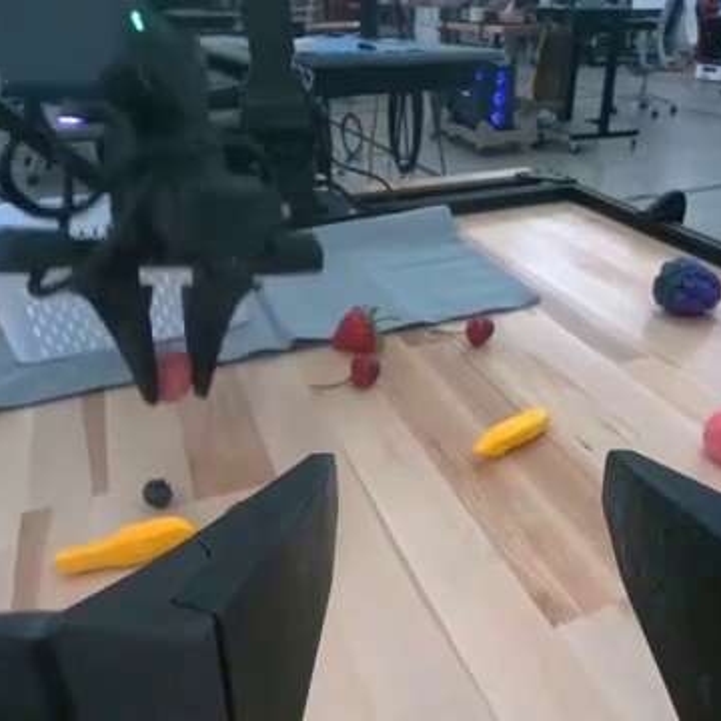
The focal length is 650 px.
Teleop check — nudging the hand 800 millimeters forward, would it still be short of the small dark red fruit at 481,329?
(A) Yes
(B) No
(B)
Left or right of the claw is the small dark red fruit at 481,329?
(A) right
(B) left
(A)
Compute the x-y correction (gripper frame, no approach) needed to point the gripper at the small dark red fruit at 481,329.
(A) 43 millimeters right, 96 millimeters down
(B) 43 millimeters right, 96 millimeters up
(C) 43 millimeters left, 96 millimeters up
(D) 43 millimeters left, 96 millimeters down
(A)
